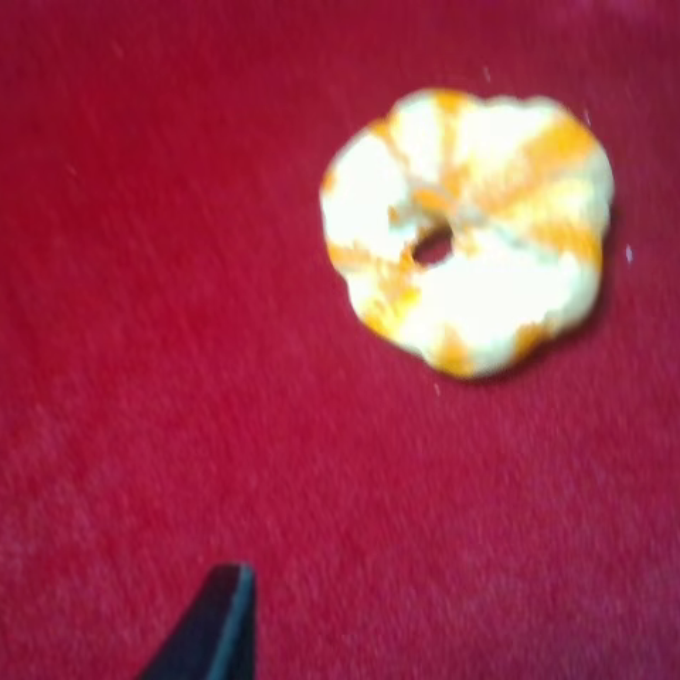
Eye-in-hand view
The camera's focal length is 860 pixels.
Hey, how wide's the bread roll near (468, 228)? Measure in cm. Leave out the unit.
10.4
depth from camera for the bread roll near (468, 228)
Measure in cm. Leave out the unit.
32.0
